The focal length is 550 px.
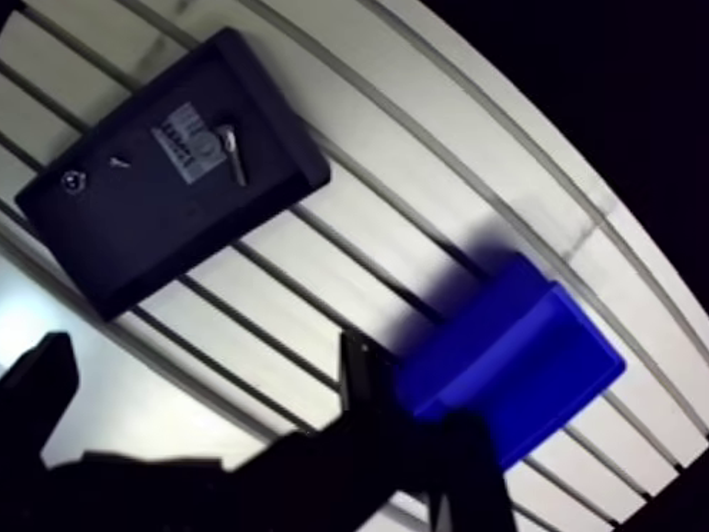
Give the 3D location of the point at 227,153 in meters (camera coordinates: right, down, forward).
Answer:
(-0.088, -0.079, 0.373)

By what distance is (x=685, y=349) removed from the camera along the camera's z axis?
1.500 ft

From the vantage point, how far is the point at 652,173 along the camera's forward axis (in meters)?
1.28

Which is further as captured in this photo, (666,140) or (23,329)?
(666,140)

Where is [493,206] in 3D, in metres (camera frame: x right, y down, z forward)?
(0.108, -0.046, 0.414)

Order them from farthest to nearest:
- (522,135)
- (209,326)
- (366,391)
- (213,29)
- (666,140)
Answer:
(666,140) → (209,326) → (522,135) → (213,29) → (366,391)

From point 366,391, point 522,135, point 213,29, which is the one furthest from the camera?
point 522,135

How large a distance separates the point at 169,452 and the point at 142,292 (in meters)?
0.17

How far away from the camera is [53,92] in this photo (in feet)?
1.17

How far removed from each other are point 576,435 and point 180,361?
0.38 metres

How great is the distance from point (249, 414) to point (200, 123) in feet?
0.82

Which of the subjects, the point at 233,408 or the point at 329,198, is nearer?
the point at 329,198

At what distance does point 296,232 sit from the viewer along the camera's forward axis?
1.332 ft

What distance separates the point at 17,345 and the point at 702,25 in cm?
161.2

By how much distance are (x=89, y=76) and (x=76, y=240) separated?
12.9 centimetres

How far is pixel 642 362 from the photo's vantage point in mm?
465

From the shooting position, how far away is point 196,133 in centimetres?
37.0

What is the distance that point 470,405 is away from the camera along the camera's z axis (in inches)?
18.25

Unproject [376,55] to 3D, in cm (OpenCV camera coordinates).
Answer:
(1.7, -14.7, 36.3)

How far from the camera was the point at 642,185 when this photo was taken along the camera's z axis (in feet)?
4.23

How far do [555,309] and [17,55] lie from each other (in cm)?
48.1

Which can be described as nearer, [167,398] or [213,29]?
[213,29]

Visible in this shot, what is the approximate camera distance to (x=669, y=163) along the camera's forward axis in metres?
1.27
